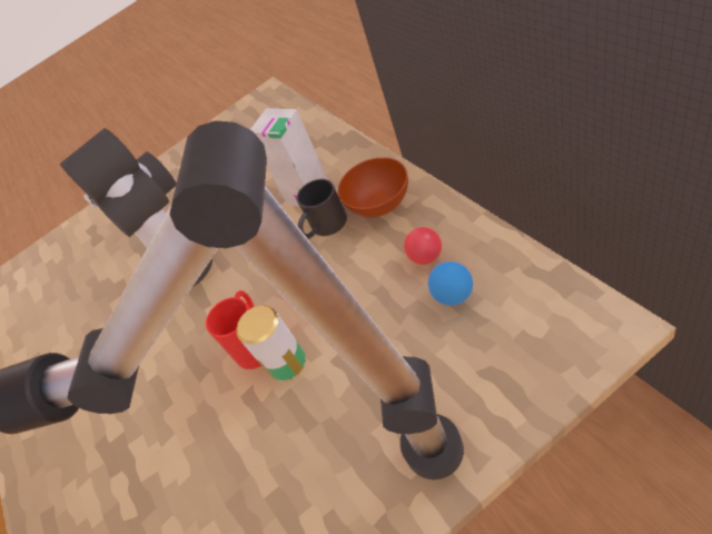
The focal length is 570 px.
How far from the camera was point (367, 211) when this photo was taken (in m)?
0.99

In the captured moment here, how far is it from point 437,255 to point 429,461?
0.33m

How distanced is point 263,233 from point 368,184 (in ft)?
2.33

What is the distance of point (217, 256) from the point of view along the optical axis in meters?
1.11

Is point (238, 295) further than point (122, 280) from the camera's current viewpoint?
No

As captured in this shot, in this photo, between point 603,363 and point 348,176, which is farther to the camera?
point 348,176

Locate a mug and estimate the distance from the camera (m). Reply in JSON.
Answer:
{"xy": [324, 214], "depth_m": 1.010}

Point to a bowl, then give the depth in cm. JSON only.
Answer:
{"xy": [374, 186], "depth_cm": 108.4}

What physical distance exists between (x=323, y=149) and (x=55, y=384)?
0.80 m

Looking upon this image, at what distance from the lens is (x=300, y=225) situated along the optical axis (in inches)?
39.36

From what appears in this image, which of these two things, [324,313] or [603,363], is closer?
[324,313]

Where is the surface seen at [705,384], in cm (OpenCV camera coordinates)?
(80.0, 26.9, 135.3)

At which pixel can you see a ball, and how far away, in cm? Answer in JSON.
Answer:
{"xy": [423, 246], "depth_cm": 90.0}

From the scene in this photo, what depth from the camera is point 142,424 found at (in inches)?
35.74

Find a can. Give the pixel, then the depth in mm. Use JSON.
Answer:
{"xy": [272, 343], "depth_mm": 803}

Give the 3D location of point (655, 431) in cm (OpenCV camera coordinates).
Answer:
(76.1, 41.7, 149.3)

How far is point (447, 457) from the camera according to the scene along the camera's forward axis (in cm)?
70.4

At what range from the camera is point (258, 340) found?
79.1cm

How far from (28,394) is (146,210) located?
1.509 feet

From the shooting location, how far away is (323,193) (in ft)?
3.48

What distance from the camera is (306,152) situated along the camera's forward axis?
1.05 meters
